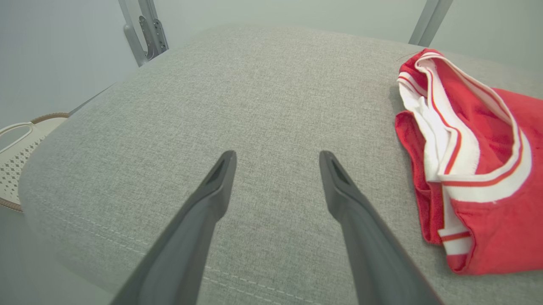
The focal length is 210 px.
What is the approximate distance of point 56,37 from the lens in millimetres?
533

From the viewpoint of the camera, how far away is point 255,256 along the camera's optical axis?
0.478ft

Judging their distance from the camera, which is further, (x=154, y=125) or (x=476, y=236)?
(x=154, y=125)

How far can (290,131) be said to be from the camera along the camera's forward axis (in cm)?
20.2

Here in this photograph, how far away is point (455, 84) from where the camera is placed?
0.637 ft

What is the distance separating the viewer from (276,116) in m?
0.215

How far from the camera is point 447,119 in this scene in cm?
18.4

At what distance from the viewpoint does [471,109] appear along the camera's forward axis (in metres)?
0.185

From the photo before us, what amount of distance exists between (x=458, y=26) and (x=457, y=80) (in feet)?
2.074

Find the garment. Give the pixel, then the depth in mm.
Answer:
(471, 169), 143 mm

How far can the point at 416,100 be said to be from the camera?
209 mm

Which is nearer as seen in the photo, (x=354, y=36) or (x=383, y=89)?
(x=383, y=89)

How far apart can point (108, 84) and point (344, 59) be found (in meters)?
0.816

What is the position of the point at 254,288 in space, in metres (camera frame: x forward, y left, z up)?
(0.140, 0.012, -0.098)

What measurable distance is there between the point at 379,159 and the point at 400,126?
0.157 feet

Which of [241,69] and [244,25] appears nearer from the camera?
[241,69]

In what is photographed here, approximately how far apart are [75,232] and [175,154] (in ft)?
0.343

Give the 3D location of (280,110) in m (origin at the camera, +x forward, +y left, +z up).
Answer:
(0.220, -0.009, 0.039)
